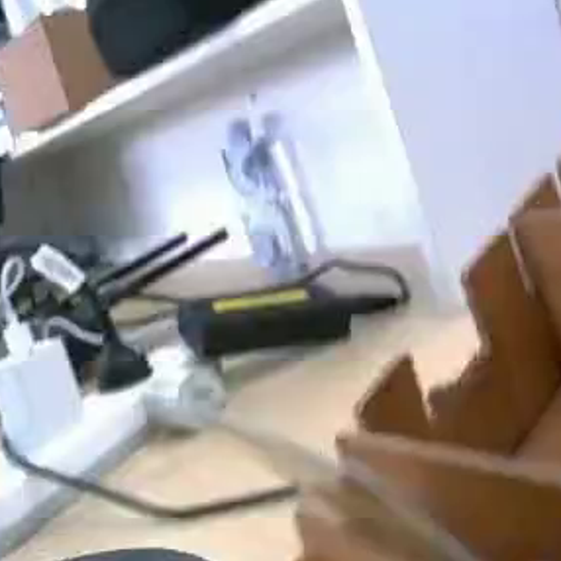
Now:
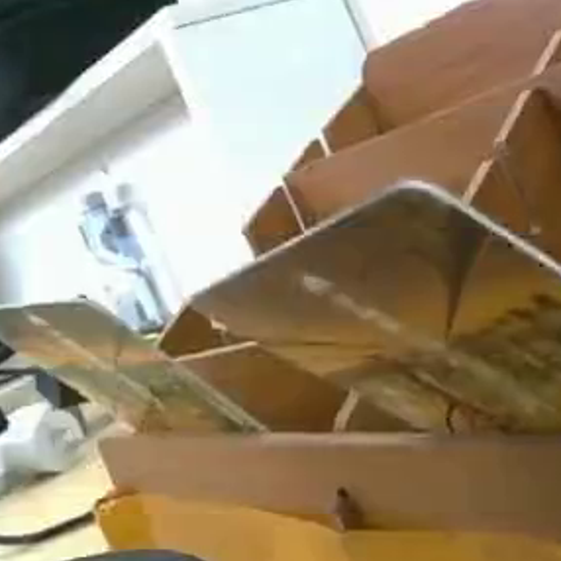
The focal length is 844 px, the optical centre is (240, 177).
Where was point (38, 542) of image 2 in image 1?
[182, 519]
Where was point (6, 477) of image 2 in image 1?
[146, 430]
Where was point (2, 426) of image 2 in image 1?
[146, 373]
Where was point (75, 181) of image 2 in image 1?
[221, 104]
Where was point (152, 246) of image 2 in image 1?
[293, 178]
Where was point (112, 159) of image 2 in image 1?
[261, 88]
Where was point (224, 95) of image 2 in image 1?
[402, 53]
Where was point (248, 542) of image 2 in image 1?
out of view
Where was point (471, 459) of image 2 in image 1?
out of view
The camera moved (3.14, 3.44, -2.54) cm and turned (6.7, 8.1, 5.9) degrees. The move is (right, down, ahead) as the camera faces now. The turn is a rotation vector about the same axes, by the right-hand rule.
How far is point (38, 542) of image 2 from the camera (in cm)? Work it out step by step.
In image 1: (182, 519)
Lens distortion: small
Corrected for the turn = (182, 519) rotated by (-6.7, -8.1, -5.9) degrees = (97, 659)
Disparity in y = 659 − 542 = 117 px
Pixels from centre = 659 − 177 = 482 px
Depth = (focal length × move down − pixels from centre × move ahead) / disparity = (844 × 3.44 − 482 × (-2.54)) / 117 = (2903.36 − (-1224.28)) / 117 = 4127.64 / 117 = 35.3 cm
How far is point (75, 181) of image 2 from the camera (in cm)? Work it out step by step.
In image 1: (221, 104)
Lens distortion: small
Corrected for the turn = (221, 104) rotated by (-6.7, -8.1, -5.9) degrees = (98, 211)
Disparity in y = 211 − 181 = 30 px
Pixels from centre = 211 − 177 = 34 px
Depth = (focal length × move down − pixels from centre × move ahead) / disparity = (844 × 3.44 − 34 × (-2.54)) / 30 = (2903.36 − (-86.36)) / 30 = 2989.72 / 30 = 99.7 cm
